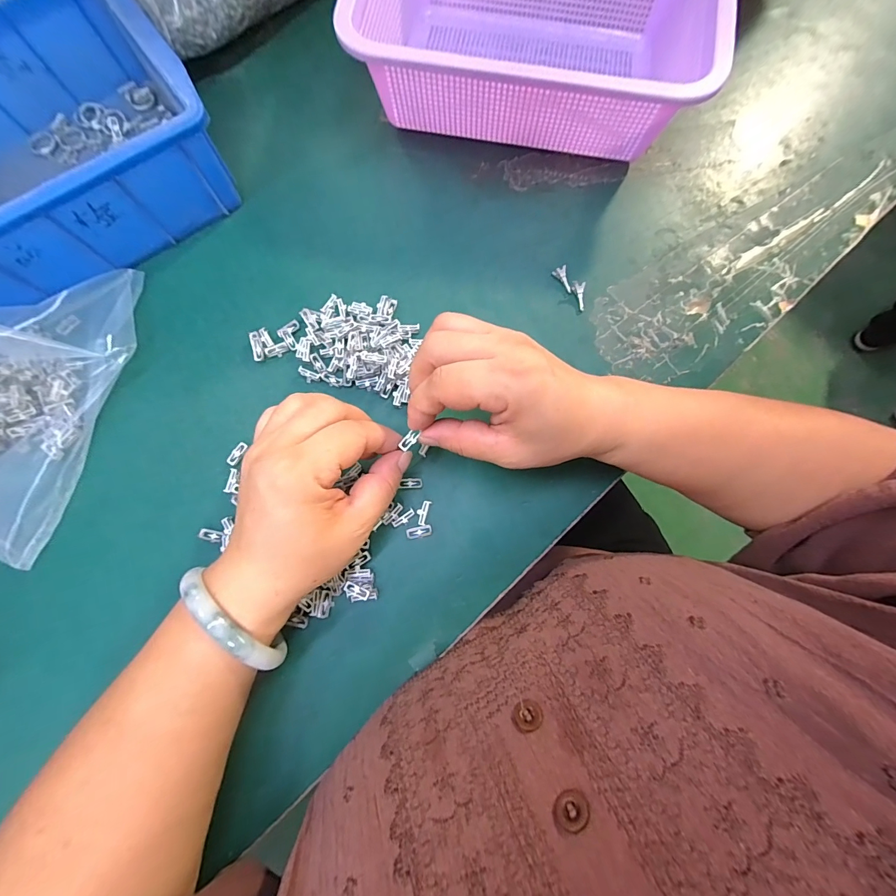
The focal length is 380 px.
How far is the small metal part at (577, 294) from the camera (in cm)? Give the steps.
Endpoints: (581, 281), (580, 312)
True size ≈ 2.3 cm
Apparent size = √((581 - 580)² + (312 - 281)²) = 31 px
Distance = focal length × true size / apparent size = 380 × 2.3 / 31 = 28.2 cm
